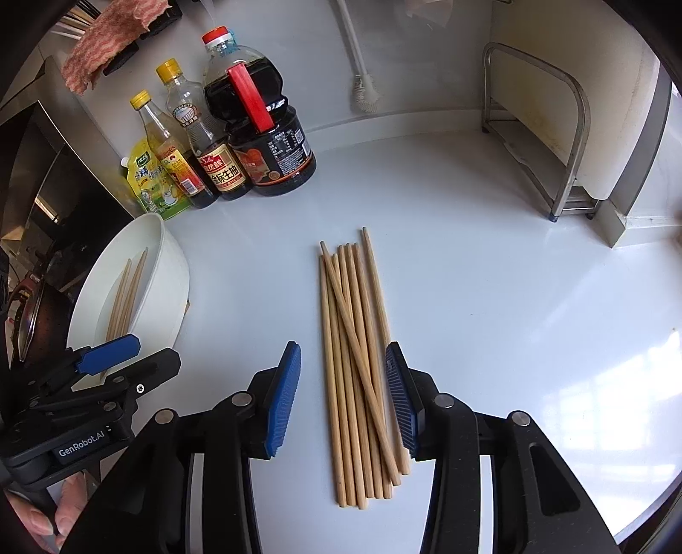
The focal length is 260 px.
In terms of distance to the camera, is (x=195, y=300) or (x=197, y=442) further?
(x=195, y=300)

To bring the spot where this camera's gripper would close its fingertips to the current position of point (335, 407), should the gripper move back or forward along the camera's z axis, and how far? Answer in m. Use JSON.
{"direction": "forward", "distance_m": 0.065}

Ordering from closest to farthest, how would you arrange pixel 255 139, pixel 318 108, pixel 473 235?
pixel 473 235 < pixel 255 139 < pixel 318 108

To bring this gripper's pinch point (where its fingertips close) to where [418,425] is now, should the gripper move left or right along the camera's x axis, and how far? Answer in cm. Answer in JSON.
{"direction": "right", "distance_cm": 2.2}

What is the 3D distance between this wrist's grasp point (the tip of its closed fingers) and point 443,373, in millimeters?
104

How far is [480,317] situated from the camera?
203 millimetres

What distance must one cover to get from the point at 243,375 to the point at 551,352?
284 millimetres

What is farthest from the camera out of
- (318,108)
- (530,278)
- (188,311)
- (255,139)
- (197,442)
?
(318,108)

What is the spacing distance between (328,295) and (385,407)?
0.114m

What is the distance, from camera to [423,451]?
0.066 m

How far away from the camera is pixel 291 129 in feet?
0.940

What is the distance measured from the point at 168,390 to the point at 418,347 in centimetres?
28.1

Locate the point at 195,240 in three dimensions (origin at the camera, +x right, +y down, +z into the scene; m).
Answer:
(-0.234, -0.080, 0.365)

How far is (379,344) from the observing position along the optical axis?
0.215 meters

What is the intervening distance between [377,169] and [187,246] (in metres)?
0.313

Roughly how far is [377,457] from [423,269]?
169 mm

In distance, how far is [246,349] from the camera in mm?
245

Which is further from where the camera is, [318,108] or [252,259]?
[318,108]

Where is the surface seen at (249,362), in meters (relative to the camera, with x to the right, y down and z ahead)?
(-0.090, 0.070, 0.237)

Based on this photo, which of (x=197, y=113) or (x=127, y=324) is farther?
(x=127, y=324)

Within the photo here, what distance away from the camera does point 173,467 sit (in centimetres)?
4.7

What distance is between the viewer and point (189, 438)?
6.1 centimetres

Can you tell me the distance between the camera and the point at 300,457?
0.182 metres

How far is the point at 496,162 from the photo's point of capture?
289mm

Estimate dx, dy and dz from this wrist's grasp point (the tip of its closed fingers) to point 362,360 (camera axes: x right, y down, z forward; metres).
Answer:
(0.014, 0.018, 0.072)

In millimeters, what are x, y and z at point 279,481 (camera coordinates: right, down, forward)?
(-53, 161, 174)

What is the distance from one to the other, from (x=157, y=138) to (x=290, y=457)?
0.450 m
